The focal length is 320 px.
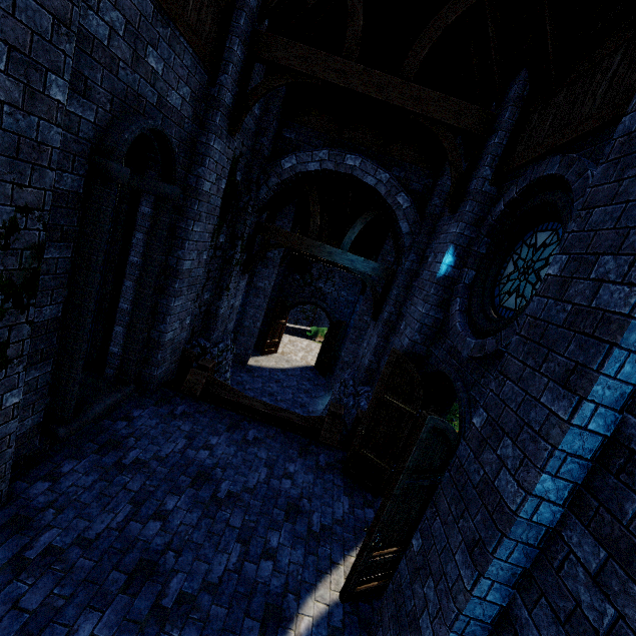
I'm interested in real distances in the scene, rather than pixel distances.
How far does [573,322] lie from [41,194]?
176 inches

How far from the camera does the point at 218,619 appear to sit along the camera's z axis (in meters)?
3.34

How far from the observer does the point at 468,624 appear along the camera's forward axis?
2.43m

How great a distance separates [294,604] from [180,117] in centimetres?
671

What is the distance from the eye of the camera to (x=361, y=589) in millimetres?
3970

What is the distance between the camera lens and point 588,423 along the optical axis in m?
2.04

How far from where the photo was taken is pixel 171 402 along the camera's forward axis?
6.53m

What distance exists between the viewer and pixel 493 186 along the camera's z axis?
529 centimetres

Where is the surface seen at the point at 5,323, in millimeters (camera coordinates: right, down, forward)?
(-2880, 45, 2961)

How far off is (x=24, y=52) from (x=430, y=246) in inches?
293

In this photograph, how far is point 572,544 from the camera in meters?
2.05

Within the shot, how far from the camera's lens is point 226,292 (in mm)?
9129

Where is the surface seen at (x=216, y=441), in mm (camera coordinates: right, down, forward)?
(-1850, 2255, 5879)

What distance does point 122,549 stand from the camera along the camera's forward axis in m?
3.67

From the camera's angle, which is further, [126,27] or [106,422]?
[106,422]

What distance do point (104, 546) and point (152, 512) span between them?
2.03ft

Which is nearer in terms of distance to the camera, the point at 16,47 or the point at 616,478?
the point at 616,478

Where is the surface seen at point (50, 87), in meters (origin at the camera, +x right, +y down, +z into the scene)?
(-2.19, -1.89, 2.63)

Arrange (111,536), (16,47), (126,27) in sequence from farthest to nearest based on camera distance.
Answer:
1. (111,536)
2. (126,27)
3. (16,47)

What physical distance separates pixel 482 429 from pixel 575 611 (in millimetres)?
1231

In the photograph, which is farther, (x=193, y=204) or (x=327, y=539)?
(x=193, y=204)

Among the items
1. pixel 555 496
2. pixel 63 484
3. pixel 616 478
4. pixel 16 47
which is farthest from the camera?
pixel 63 484

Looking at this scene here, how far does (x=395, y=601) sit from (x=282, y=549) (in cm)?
163
